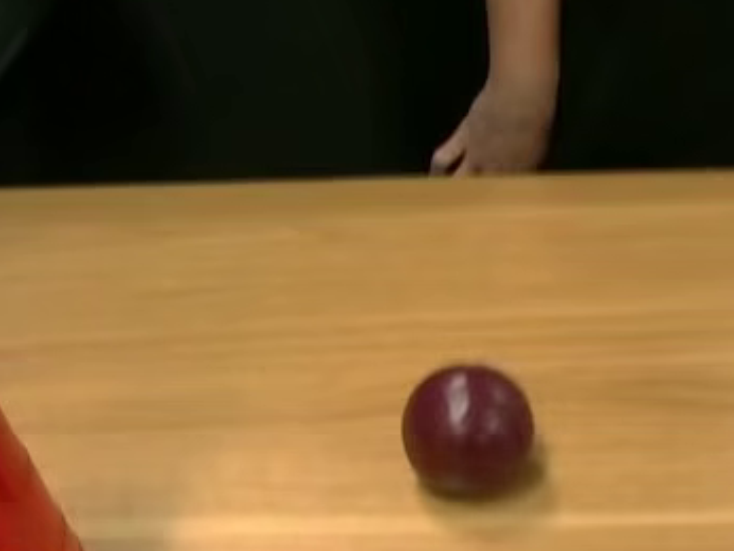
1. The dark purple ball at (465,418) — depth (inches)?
12.4
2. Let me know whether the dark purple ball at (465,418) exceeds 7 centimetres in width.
No.
